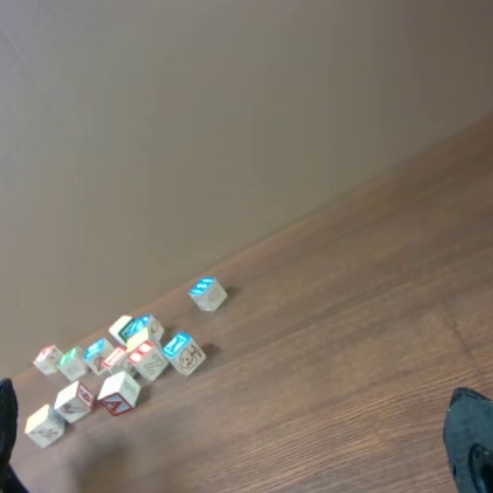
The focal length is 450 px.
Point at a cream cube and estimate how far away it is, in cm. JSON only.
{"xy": [76, 401], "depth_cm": 51.3}
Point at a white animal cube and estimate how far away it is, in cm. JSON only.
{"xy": [45, 425], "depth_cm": 50.5}
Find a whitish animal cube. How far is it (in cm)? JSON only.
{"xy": [206, 293], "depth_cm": 54.5}
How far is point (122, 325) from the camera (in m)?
0.594
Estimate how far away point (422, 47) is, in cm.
52.9
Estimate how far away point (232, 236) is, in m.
0.644
